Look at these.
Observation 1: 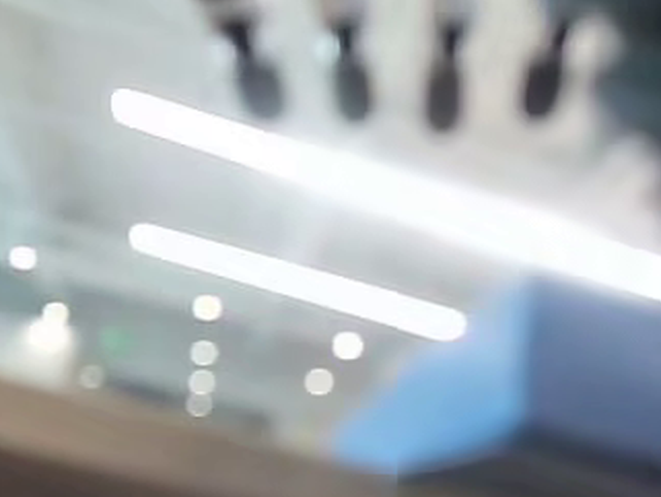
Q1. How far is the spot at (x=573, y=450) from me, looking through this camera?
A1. 0.165 m, roughly.

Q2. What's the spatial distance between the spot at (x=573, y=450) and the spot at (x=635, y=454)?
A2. About 0.018 m, straight-line.

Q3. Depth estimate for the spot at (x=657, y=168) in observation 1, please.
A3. Somewhere near 0.077 m.

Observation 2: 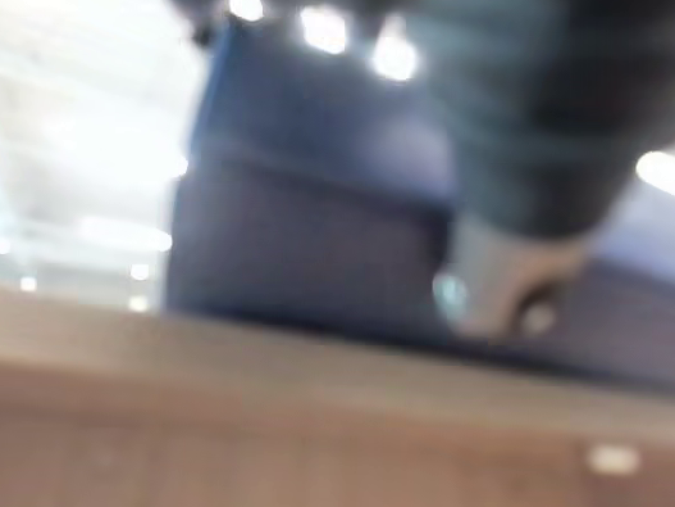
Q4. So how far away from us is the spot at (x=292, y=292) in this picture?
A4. Maybe 0.138 m.

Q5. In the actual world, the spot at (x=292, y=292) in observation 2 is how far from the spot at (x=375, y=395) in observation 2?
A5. ~0.044 m

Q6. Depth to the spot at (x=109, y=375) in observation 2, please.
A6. The spot at (x=109, y=375) in observation 2 sits about 0.107 m away.

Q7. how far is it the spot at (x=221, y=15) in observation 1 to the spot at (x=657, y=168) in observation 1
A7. I'd say 0.115 m.

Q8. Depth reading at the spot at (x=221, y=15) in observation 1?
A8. Around 0.162 m.

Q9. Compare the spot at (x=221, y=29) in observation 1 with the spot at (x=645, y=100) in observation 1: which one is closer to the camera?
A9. That's the spot at (x=645, y=100) in observation 1.

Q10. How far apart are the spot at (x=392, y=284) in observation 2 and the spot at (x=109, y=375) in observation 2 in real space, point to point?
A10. roughly 0.088 m

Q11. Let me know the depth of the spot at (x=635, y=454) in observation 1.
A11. I'd estimate 0.163 m.

